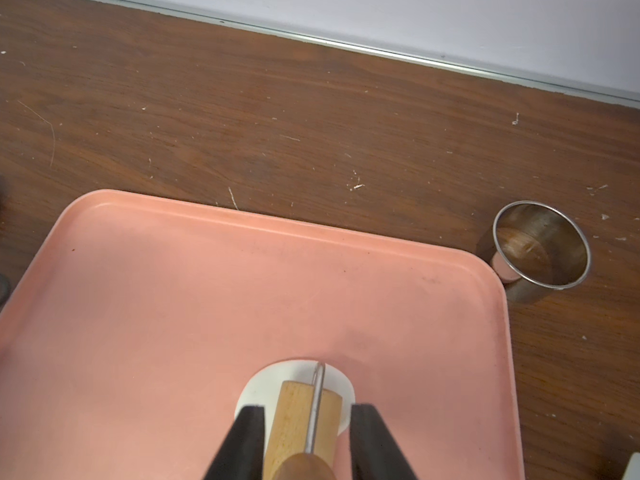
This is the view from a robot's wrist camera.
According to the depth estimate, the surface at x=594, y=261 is 295 mm from the camera.
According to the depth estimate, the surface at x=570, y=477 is 218 mm from the camera.
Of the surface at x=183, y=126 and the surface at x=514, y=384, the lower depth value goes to the surface at x=514, y=384.
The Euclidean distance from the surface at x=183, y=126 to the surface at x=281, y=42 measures 174 mm.
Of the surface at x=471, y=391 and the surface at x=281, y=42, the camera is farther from the surface at x=281, y=42.
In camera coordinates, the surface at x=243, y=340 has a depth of 243 mm.
